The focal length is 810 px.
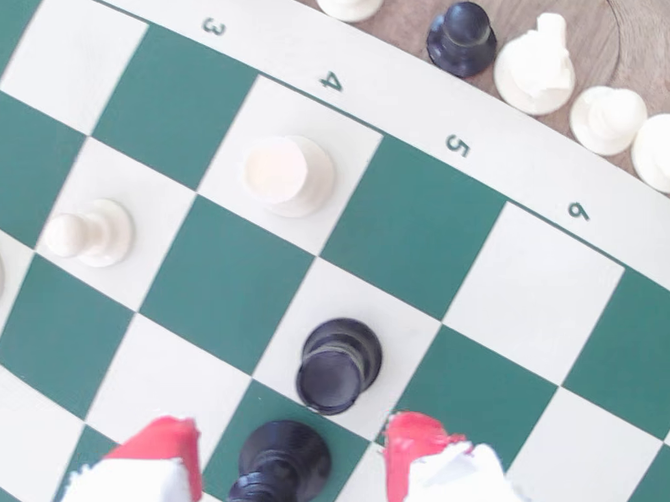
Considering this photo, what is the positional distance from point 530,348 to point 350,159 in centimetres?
6.9

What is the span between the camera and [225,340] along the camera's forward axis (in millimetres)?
217

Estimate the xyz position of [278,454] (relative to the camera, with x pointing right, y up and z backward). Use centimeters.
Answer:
(-1.5, -5.3, -20.1)

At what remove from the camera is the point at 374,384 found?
0.213 meters

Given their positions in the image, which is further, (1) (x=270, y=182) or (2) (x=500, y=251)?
(2) (x=500, y=251)

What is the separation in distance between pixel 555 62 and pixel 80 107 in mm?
132

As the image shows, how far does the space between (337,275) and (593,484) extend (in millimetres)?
94

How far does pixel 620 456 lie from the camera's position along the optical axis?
0.206 meters

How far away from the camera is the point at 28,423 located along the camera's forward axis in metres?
0.224

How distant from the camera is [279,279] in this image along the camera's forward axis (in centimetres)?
21.5

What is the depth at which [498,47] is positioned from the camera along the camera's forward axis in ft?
0.684

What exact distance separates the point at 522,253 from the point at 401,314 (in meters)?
0.036

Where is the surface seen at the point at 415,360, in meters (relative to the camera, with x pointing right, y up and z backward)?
(0.021, -0.029, -0.212)

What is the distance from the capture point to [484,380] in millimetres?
210

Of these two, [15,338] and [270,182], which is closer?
[270,182]

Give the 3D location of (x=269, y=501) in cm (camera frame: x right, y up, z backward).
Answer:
(-1.5, -5.6, -17.4)

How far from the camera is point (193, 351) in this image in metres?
0.218

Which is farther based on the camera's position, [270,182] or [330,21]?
[330,21]

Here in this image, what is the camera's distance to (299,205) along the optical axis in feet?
0.650

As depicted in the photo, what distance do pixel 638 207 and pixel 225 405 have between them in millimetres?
126

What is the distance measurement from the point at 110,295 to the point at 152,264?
0.052ft
